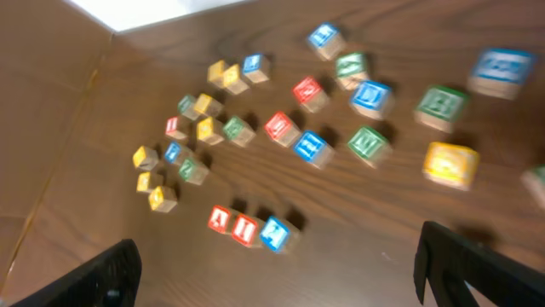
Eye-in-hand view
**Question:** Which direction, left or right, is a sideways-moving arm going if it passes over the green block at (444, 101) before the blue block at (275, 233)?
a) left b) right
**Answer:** a

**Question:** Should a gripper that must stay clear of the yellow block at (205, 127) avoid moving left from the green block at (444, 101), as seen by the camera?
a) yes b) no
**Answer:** a

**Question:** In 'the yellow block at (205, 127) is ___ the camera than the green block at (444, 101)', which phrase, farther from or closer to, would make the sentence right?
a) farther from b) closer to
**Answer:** a

